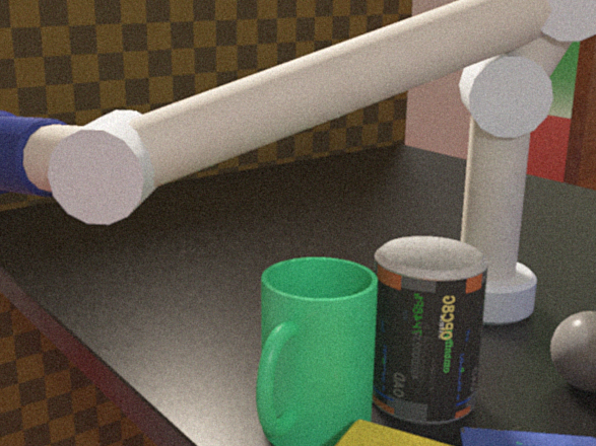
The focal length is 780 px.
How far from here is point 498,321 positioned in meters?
0.67

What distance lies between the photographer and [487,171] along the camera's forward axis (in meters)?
0.65

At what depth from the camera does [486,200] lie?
65.4 centimetres

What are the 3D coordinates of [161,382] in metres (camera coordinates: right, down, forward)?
(-0.099, 0.117, 0.568)

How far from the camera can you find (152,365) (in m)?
0.59

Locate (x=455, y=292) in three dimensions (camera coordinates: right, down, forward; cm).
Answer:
(9.8, 4.3, 48.9)

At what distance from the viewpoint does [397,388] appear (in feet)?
1.69

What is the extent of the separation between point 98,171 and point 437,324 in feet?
0.78

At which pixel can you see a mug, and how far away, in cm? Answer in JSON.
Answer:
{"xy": [316, 353], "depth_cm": 46.2}

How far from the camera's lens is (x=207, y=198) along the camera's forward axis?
1.03 meters

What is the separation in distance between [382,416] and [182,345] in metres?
0.18

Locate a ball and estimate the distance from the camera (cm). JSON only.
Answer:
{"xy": [592, 351], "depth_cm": 53.9}

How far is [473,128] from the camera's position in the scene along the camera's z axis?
65.1 centimetres

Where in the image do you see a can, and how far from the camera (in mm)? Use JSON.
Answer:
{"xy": [427, 328], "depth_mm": 495}

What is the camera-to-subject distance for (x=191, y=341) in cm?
63.2

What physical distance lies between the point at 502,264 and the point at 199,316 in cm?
26.4
